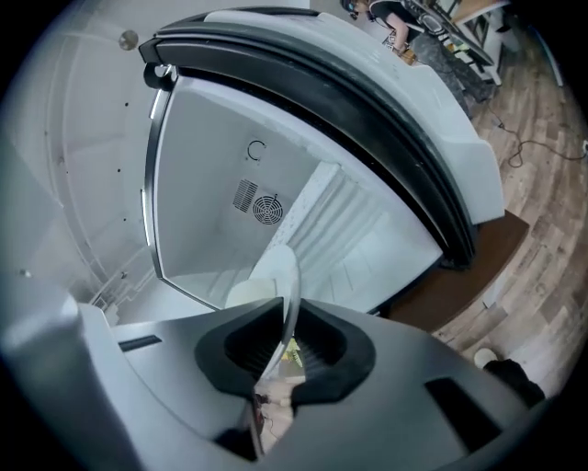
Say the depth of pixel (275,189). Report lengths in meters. It's roughly 0.342 meters from the lens.
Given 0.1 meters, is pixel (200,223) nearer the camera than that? no
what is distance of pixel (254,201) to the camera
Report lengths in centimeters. It's roughly 36.0 centimeters from the lens.
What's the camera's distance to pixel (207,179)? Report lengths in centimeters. Pixel (207,179) sits about 24.4 centimeters away.
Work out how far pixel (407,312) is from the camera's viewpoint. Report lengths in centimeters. Estimated at 20.2 centimeters.
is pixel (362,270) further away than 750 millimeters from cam no
